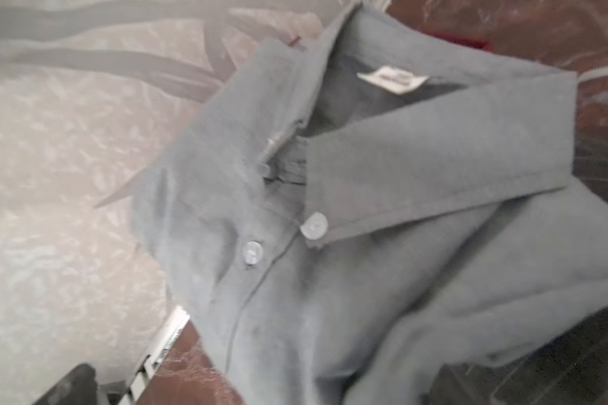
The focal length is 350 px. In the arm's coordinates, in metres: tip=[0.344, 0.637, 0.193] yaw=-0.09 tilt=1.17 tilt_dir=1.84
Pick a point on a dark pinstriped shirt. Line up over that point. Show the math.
Dark pinstriped shirt: at (607, 353)
Spot straight below the gripper: (346, 390)
Error right in the picture: about 0.079 m
Error up in the picture: about 0.009 m
Picture right, in the arm's axes = (cos(yaw), sin(yaw)) = (cos(-0.09), sin(-0.09)) = (0.996, -0.090)
Picture up, in the arm's axes = (-sin(yaw), cos(yaw)) = (0.090, 0.996)
Move = error right * picture right + error up * picture up = 0.079 * (0.996, -0.090) + 0.009 * (0.090, 0.996) = (0.079, 0.002) m
Target = tip + move = (0.344, 0.637) + (0.079, 0.002) = (0.423, 0.639) m
Length of the move = sqrt(0.079^2 + 0.002^2) = 0.079 m
Lined up before the move (within 0.02 m)? 0.079 >= 0.02, so no
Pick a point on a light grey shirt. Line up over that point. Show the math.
Light grey shirt: at (340, 246)
Spot straight below the gripper: (346, 390)
Error right in the picture: about 0.004 m
Error up in the picture: about 0.053 m
Picture right, in the arm's axes = (cos(yaw), sin(yaw)) = (cos(-0.09), sin(-0.09)) = (0.996, -0.090)
Picture up, in the arm's axes = (-sin(yaw), cos(yaw)) = (0.090, 0.996)
Move = error right * picture right + error up * picture up = 0.004 * (0.996, -0.090) + 0.053 * (0.090, 0.996) = (0.009, 0.052) m
Target = tip + move = (0.344, 0.637) + (0.009, 0.052) = (0.353, 0.689) m
Length of the move = sqrt(0.009^2 + 0.052^2) = 0.053 m
Lined up before the move (within 0.02 m)? 0.053 >= 0.02, so no
